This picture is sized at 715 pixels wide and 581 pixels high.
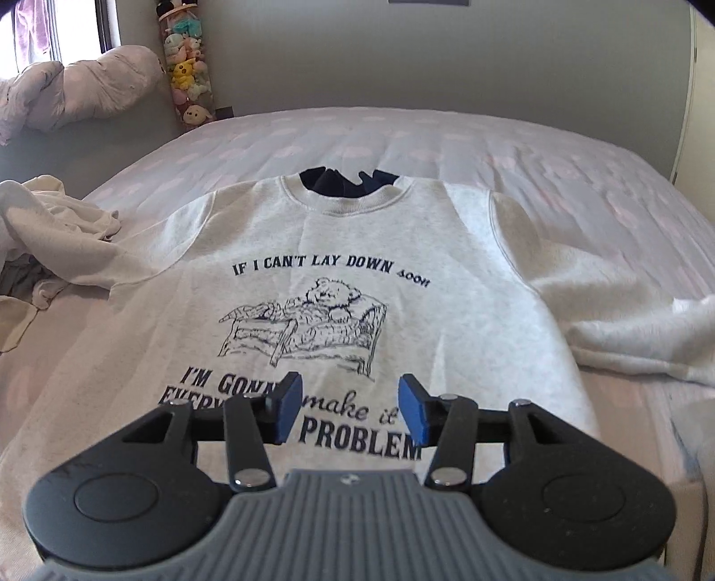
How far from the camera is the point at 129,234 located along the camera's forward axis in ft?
1.572

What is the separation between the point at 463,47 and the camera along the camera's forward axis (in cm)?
128.9

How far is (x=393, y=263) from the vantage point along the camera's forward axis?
353mm

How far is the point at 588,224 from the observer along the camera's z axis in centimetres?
41.0

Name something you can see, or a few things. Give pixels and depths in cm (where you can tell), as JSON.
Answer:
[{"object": "light grey sweatshirt", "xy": [358, 250], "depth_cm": 36.8}, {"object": "cream fleece", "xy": [648, 344]}]

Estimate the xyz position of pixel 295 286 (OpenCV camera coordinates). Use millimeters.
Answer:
(-59, -16, 344)

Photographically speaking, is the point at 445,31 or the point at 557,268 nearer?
the point at 557,268

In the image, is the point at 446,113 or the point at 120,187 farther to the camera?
the point at 446,113

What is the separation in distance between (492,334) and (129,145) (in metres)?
2.053

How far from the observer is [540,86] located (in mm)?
1290

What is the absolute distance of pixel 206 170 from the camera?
2.144 ft

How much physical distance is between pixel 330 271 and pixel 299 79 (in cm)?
180.6

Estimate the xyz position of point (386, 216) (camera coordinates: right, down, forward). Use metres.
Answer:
(0.041, -0.102, 0.394)

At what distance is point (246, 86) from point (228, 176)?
1600 mm

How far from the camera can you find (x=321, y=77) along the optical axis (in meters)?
1.590

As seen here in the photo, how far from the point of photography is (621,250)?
36.2 cm

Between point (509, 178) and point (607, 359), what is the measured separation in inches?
15.70

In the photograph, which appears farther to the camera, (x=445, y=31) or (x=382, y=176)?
(x=445, y=31)
